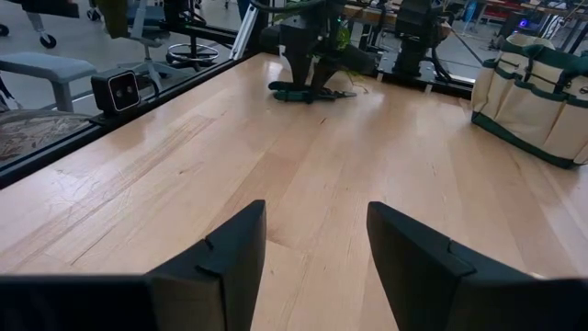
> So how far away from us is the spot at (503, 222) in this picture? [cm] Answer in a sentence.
The camera's distance to the spot at (503, 222) comes out to 31 centimeters.
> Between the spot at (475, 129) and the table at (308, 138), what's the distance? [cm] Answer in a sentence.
Measured in 3D, the distance from the spot at (475, 129) to the table at (308, 138) is 31 centimeters.
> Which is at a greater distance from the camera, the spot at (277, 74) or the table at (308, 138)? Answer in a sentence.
Ranking the spot at (277, 74) and the table at (308, 138) by depth, the farther comes out as the spot at (277, 74).
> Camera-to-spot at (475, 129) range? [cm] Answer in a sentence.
From where the picture was taken, the spot at (475, 129) is about 51 centimeters away.
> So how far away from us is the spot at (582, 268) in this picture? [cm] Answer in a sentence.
The photo places the spot at (582, 268) at a depth of 27 centimeters.
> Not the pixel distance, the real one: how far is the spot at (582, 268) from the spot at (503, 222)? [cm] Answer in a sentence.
The segment joining the spot at (582, 268) and the spot at (503, 222) has a length of 7 centimeters.
